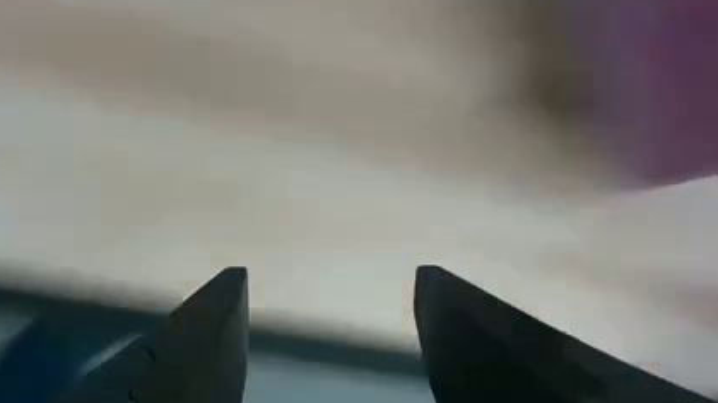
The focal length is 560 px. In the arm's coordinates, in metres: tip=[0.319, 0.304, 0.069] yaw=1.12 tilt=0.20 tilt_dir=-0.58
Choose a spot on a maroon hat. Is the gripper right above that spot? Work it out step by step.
Maroon hat: pixel (705, 53)
Going straight down, the gripper lands at: (331, 140)
Offset right in the image ≈ 0.104 m
Offset up in the image ≈ 0.028 m
Image right, in the arm's axes = (cos(yaw), sin(yaw)) = (cos(1.12), sin(1.12)) = (0.436, 0.900)
Image up, in the arm's axes = (-sin(yaw), cos(yaw)) = (-0.900, 0.436)
Move = offset right × image right + offset up × image up = 0.104 × (0.436, 0.900) + 0.028 × (-0.900, 0.436) = (0.020, 0.106) m
Target = tip + move = (0.319, 0.304) + (0.020, 0.106) = (0.339, 0.410) m
Distance to move = √(0.020² + 0.106²) = 0.108 m
Lined up (within 0.02 m)? 0.108 ≥ 0.02, so no
